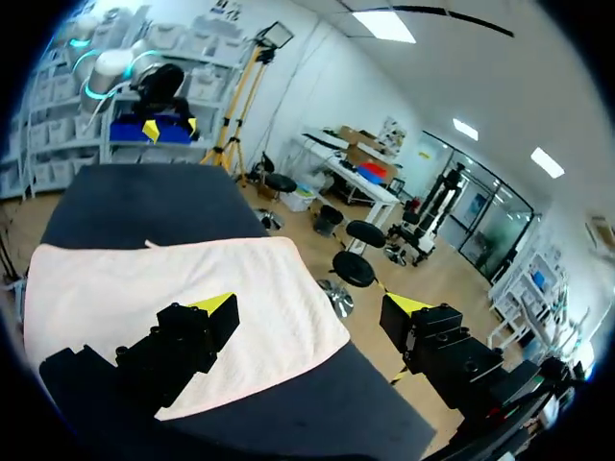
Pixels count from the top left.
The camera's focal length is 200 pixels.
**Distance from camera to the surface at (380, 284) minus distance to the surface at (157, 243): what is it (cm)? Just the number.**
140.2

**Depth-wise, which is further back, the towel located at (164, 279) or the surface at (182, 195)?**
surface at (182, 195)

**Which is more close to camera, the surface at (423, 159) or the surface at (364, 67)?**
surface at (364, 67)

**distance from the surface at (423, 159) to the surface at (364, 67) (cm)? Just the number.**
279.6

**Check: the surface at (188, 190) nearer than 20 cm to camera?**
No.

**What distance is the surface at (474, 245) from the camera at (cm)? Just the number.**
335.5

**Estimate the distance that separates the surface at (474, 245) and the towel located at (164, 279). [cm] Just the number.**
488.4

